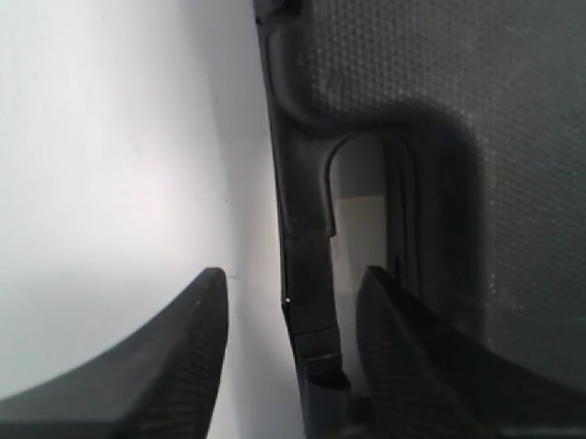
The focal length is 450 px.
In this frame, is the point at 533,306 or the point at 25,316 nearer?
the point at 533,306

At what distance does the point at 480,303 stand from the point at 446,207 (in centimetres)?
2.7

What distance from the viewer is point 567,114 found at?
0.376 feet

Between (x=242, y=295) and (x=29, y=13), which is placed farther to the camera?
(x=242, y=295)

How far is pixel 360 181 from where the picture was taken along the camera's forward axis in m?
0.17

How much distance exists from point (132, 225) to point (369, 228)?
9.1 cm

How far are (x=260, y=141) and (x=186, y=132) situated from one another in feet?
0.09

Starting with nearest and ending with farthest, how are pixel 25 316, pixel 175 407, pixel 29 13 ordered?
pixel 175 407, pixel 29 13, pixel 25 316

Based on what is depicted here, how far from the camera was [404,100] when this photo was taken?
0.364 ft

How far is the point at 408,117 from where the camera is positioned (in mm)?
112

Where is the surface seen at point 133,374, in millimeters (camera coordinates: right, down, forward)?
(-24, 23, 69)

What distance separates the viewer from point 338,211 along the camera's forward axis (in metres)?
0.18

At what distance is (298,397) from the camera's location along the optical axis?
198 millimetres

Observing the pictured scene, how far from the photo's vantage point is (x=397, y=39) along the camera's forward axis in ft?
0.35

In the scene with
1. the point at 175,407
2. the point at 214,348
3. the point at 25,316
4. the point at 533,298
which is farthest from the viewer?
the point at 25,316

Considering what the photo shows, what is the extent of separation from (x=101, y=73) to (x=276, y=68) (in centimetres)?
7.7

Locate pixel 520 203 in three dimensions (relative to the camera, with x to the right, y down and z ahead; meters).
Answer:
(0.059, -0.004, 0.119)

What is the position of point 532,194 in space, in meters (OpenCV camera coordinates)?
(0.062, -0.007, 0.118)

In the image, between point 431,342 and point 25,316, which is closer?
point 431,342

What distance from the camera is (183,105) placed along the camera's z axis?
16.0 cm

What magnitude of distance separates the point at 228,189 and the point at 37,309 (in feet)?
0.28

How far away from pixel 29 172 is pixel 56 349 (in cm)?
6.9

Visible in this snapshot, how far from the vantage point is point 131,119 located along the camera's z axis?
0.16 metres
